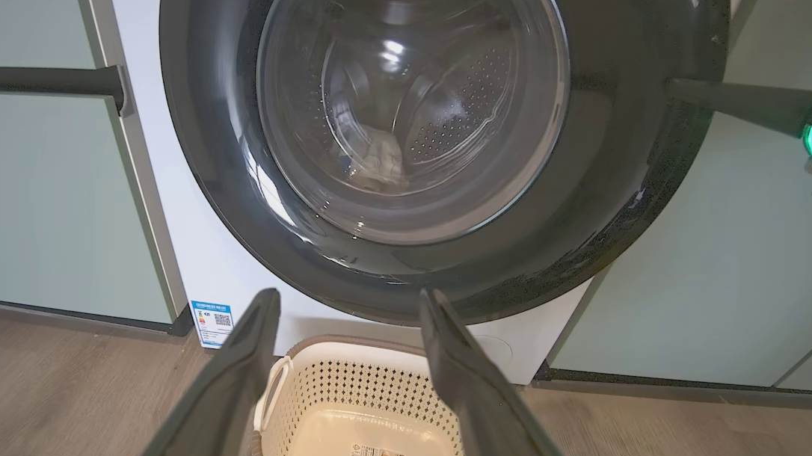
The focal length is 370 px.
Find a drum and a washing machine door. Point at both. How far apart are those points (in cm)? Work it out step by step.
Drum: pixel (458, 115), depth: about 40.6 cm
Washing machine door: pixel (211, 175), depth: about 43.6 cm
Offset in the image plane: about 29.2 cm
Depth offset = 43.6 - 40.6 = 3.0 cm
Straight-line distance = sqrt(offset in the image plane^2 + depth offset^2) = sqrt(29.2^2 + 3.0^2) = 29.4 cm
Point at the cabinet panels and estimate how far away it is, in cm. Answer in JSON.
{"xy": [3, 211], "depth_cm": 54.4}
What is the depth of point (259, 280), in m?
0.567
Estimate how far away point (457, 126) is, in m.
0.413
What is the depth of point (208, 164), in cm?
42.1
